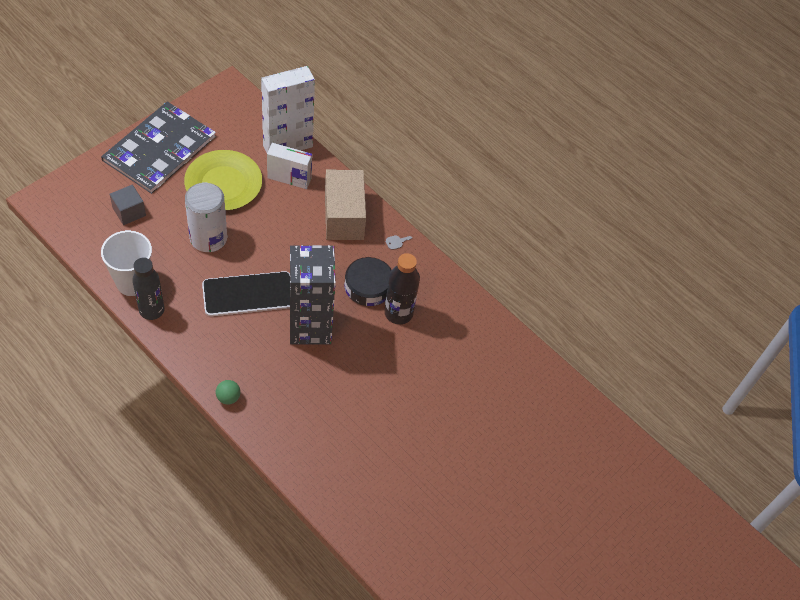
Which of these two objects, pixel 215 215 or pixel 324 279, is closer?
pixel 324 279

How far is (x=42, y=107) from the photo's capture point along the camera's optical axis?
9.939 ft

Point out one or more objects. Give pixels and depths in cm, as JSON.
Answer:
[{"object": "cup", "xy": [124, 257], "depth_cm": 186.3}, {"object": "box", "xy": [288, 109], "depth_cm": 195.9}]

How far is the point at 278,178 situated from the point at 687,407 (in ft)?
4.122

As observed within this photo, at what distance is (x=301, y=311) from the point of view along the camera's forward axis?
1754 mm

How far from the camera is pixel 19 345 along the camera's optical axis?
2.627 m

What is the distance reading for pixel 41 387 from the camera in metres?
2.572

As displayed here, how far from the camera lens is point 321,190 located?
202.3 centimetres

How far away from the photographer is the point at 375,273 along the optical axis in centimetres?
189.2

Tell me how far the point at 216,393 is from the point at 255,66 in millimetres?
1661

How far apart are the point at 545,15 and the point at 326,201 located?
1729mm

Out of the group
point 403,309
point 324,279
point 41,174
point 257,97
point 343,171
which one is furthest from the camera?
point 41,174

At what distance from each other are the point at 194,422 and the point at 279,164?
0.828 metres

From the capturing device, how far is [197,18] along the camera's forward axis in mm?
3267

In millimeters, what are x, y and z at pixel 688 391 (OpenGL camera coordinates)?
(720, -228, -2722)

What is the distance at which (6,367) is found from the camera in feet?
8.504

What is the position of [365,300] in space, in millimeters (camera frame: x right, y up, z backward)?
(-59, -1, -1877)

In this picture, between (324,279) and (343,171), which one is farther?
(343,171)
